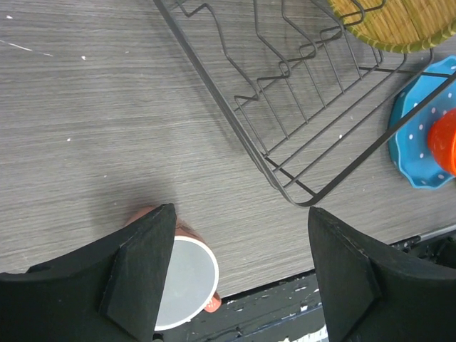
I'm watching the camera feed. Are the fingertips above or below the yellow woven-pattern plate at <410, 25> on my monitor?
Below.
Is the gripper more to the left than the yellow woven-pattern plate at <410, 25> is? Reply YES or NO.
YES.
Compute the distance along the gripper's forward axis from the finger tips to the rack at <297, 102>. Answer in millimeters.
208 mm.
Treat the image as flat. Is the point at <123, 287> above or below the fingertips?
Below.
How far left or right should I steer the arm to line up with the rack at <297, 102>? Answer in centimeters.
Right: 6.4 cm.
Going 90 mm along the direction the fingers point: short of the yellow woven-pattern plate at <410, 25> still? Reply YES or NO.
YES.
